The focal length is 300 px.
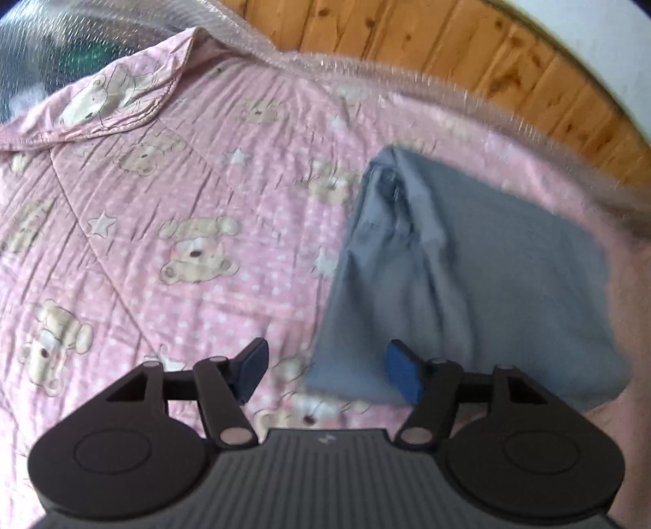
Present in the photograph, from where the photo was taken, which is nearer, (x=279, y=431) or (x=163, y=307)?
(x=279, y=431)

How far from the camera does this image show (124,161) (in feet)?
0.612

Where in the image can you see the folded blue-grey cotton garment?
(467, 276)

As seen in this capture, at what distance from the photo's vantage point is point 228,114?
0.228m

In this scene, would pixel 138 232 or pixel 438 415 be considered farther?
pixel 138 232

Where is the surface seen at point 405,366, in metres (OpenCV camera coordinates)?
(0.029, 0.034, 0.104)

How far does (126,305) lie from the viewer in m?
0.135

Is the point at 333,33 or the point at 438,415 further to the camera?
the point at 333,33

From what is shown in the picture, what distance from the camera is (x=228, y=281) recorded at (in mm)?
156

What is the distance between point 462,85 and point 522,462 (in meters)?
0.460

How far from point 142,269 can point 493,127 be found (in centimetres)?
39.8

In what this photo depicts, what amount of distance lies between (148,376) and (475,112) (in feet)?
1.329

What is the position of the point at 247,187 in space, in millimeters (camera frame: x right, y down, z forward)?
(-53, -56, 191)

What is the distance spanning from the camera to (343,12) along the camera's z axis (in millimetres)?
277

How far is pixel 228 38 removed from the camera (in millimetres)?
274

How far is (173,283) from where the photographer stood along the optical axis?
0.148m

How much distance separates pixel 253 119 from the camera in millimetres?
228

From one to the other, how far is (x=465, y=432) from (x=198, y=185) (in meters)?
0.198
